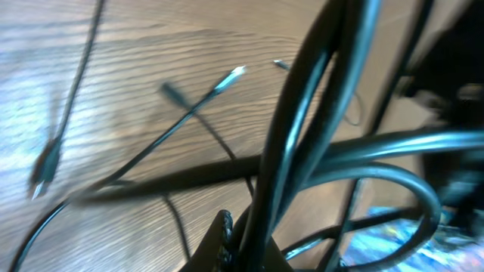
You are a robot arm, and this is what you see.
(1) What is the real-world size of the small plug at (x=48, y=161) at its longest (millimetres)? Number only.
Solution: 52
